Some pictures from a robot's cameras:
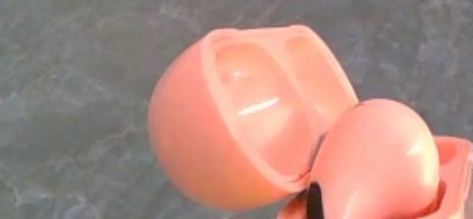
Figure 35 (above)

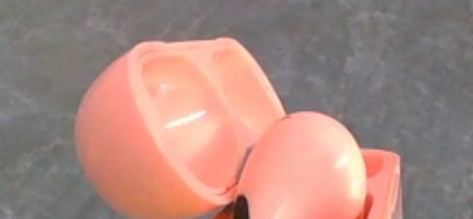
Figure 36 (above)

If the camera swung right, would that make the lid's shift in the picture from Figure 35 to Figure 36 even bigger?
yes
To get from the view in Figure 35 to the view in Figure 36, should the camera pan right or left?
right
